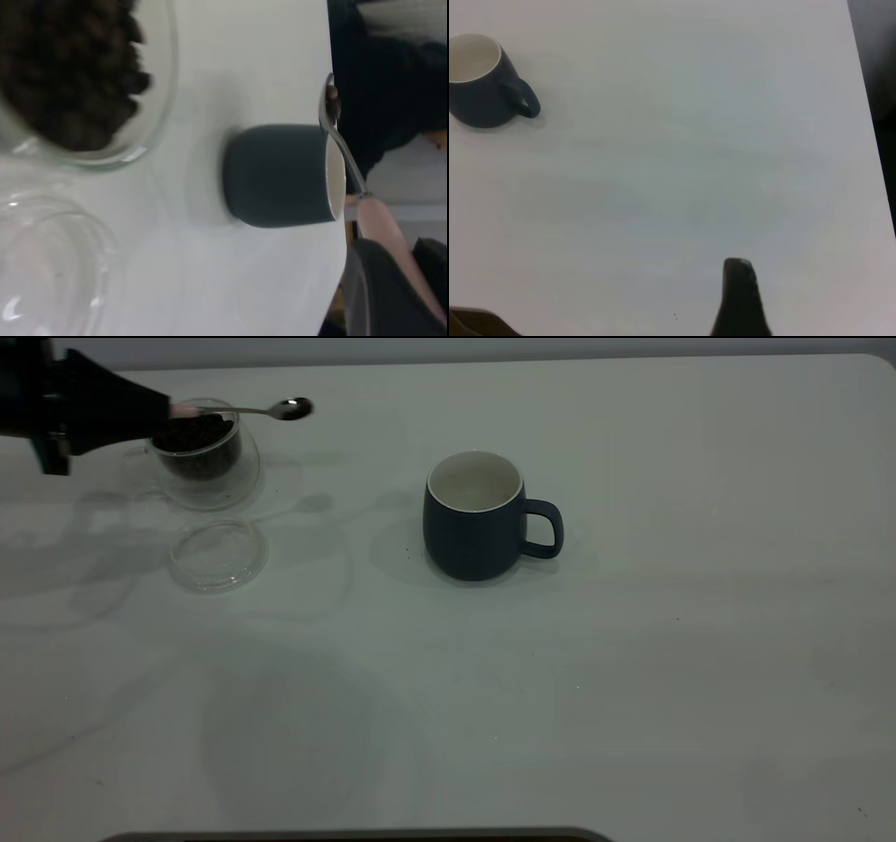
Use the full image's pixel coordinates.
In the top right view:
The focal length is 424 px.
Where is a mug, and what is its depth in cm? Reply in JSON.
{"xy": [481, 85], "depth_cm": 49.0}
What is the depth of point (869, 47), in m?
0.91
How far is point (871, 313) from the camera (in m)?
0.45
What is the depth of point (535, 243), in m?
0.48
